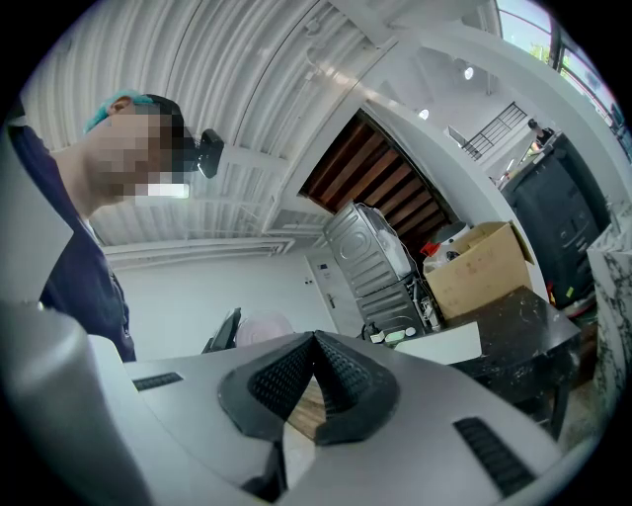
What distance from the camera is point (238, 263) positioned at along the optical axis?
7.656ft

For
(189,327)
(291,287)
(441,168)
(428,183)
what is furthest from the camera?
(291,287)

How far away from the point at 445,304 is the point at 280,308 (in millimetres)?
2231

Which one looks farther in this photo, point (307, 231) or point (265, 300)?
point (307, 231)

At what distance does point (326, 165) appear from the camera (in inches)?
67.52

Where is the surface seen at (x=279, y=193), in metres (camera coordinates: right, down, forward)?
(-0.450, -0.770, 1.738)

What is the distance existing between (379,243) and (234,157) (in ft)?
5.20

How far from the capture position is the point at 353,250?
1350 millimetres

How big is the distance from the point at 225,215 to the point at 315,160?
4.828 feet

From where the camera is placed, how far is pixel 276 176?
1731 mm

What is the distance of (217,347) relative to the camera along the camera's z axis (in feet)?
0.52

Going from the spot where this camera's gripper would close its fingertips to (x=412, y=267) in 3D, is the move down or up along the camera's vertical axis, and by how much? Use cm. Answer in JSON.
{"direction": "down", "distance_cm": 5.6}

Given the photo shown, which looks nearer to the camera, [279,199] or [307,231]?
[279,199]

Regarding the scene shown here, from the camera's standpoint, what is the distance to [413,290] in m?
1.04

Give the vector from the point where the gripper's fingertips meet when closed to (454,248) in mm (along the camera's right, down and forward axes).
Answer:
(926, -98, 671)

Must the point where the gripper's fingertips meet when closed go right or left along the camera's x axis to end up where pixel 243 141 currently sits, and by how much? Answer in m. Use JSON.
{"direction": "left", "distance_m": 0.740}

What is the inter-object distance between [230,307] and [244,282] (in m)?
0.46

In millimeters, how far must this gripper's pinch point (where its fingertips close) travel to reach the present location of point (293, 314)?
2521

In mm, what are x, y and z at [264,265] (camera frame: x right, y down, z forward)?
(-934, 181, 2581)

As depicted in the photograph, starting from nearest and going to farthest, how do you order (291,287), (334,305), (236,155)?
(236,155) → (291,287) → (334,305)

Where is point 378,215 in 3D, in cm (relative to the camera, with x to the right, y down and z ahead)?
(67.2, -42.4, 150.7)

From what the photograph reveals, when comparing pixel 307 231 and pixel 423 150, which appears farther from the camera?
pixel 307 231

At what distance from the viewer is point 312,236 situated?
313.7 centimetres

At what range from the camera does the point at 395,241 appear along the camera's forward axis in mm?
1291

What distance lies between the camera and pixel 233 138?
114.1 cm

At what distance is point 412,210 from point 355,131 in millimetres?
1405

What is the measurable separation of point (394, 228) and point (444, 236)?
3.998 feet
